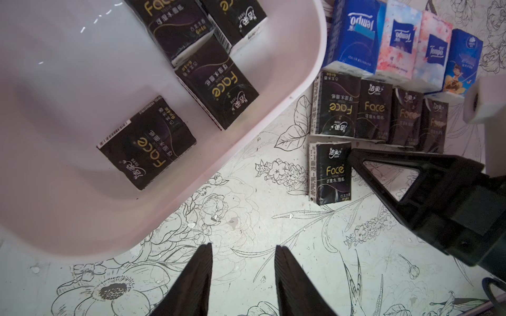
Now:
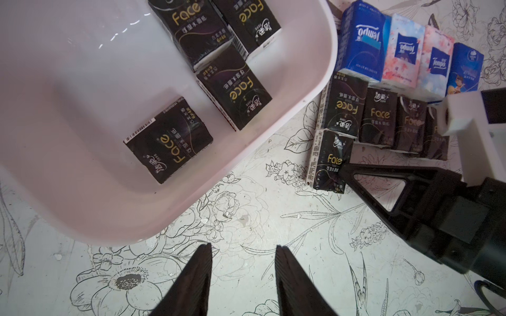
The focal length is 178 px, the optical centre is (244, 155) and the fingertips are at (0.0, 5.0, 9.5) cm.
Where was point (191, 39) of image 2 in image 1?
[167, 31]
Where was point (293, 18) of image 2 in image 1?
[279, 5]
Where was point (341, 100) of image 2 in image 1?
[333, 102]
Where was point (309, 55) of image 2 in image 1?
[297, 46]
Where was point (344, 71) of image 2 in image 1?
[335, 65]
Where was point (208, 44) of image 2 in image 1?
[186, 37]
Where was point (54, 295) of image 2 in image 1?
[33, 309]
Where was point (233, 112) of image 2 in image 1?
[216, 110]
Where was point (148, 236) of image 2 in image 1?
[131, 244]
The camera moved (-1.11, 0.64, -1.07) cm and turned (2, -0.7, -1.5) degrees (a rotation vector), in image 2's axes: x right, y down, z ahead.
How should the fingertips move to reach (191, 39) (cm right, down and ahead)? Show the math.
Same point in image 1: (167, 31)
Lens distortion: small
With the camera's turn undone = (167, 31) rotated by (-2, 0.7, 1.5) degrees = (174, 39)
Disparity in x = 174 - 191 = -17 px
Pixels from centre = 174 - 244 = -70 px
Depth = (focal length * move right - pixels from centre * move ahead) / disparity = (178 * (-1.11) - (-70) * (-1.07)) / (-17) = (-197.58 - 74.9) / (-17) = -272.48 / (-17) = 16.0 cm
Right of the camera: about -4.8 cm
Down from the camera: about -9.7 cm
From the fingertips = (right, down, depth) - fingertips = (-4.8, -9.7, 16.0) - (0.0, 5.0, 9.5) = (-4.8, -14.7, 6.5) cm
If I closed now, would that point be between the fingertips? no
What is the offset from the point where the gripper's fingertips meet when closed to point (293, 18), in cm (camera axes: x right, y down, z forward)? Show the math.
Same point in image 1: (279, 5)
Lens distortion: small
With the camera's turn undone = (279, 5) rotated by (-2, 0.7, 1.5) degrees = (284, 16)
Disparity in x = 284 - 293 = -9 px, too small to triangulate
Depth: about 17.0 cm
Right of the camera: about 4.7 cm
Down from the camera: about -12.3 cm
From the fingertips = (right, down, depth) - fingertips = (4.7, -12.3, 17.0) - (0.0, 5.0, 9.5) = (4.7, -17.3, 7.5) cm
If I closed now, would that point be between the fingertips? no
